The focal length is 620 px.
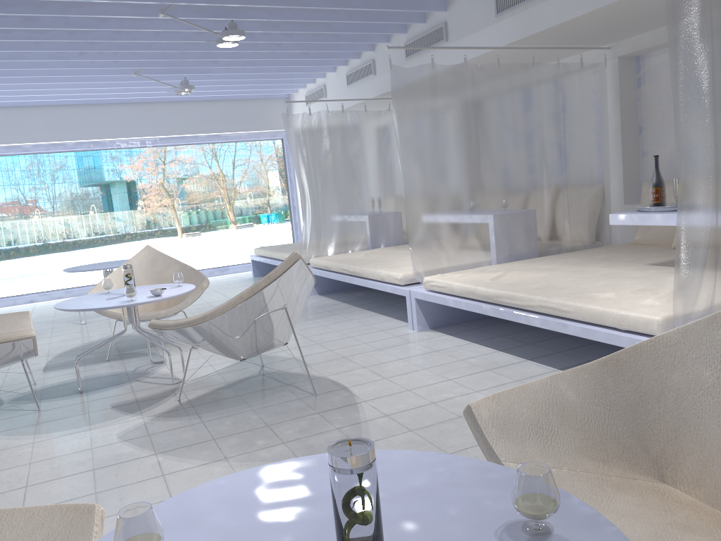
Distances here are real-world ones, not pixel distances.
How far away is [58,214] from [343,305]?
6.00 meters

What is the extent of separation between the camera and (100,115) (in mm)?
8085

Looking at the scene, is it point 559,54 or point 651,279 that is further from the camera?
point 559,54

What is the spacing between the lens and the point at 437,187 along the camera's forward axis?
4485mm

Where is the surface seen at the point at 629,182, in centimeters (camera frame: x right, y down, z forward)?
(221, -72, 515)

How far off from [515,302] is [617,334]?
72 cm

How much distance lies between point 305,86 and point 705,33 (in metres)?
6.66

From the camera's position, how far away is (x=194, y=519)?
3.37 feet

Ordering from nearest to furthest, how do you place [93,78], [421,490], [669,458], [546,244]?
1. [421,490]
2. [669,458]
3. [546,244]
4. [93,78]

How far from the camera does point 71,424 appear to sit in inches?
125

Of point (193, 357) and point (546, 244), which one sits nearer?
point (193, 357)

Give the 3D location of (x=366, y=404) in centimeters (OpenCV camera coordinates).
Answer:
(3, 66, 305)

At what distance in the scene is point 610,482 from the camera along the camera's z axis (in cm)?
150

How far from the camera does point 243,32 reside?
4607 millimetres

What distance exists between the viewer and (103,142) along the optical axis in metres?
8.25

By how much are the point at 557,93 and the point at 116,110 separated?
19.0 ft

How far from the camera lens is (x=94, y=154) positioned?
9.71 m

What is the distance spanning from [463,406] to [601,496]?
4.81 feet

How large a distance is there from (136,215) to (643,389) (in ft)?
31.3

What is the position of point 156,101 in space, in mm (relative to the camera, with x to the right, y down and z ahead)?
(-2726, -2255, 8351)

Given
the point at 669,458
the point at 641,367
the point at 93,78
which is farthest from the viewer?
the point at 93,78

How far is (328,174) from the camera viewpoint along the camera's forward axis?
6.47 metres

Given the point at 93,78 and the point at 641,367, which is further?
the point at 93,78
